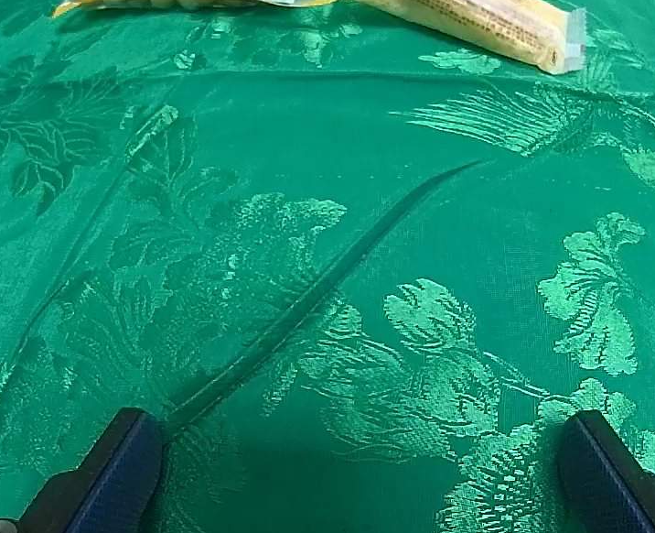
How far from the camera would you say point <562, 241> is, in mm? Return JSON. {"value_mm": 147}
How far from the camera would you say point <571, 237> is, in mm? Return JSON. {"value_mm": 147}
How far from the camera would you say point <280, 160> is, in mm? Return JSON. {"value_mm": 172}
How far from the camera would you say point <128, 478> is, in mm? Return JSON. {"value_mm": 96}
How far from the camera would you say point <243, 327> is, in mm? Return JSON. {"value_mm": 136}
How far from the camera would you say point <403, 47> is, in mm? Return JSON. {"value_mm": 211}
